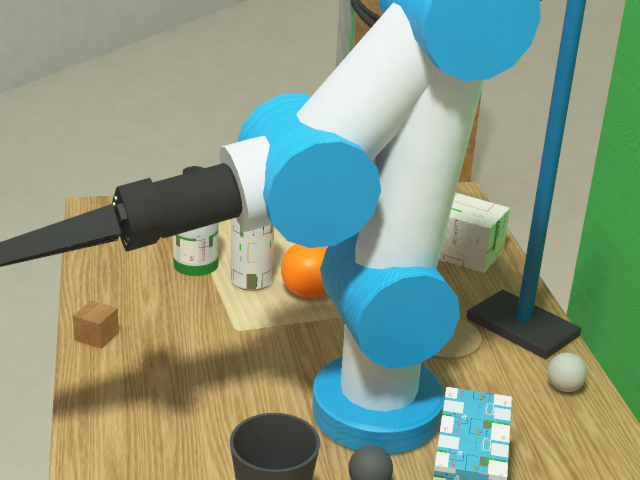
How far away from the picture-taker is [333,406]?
1.088 meters

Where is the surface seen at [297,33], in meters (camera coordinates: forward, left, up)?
(4.787, 0.100, 0.919)

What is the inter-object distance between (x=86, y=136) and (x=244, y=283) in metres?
2.532

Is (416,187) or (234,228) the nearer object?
(416,187)

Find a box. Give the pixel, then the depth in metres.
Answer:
[473,436], 0.987 metres

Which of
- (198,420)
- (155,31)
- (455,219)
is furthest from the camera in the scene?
(155,31)

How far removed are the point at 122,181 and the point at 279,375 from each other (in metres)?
2.346

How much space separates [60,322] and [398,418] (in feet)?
1.413

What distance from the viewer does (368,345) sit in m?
1.014

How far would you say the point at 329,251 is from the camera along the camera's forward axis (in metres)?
1.078

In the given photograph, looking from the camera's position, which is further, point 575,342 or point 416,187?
point 575,342

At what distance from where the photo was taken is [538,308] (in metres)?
1.303

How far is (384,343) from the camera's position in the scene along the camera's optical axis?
1.019 meters

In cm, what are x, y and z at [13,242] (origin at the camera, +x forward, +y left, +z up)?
(90.4, 25.7, -0.2)

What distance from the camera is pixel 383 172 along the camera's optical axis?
0.980 metres

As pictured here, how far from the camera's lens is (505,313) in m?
1.290

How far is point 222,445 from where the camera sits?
1.081 metres

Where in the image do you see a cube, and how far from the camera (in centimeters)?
(96, 324), 120.0 centimeters

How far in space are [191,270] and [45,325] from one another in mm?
1465
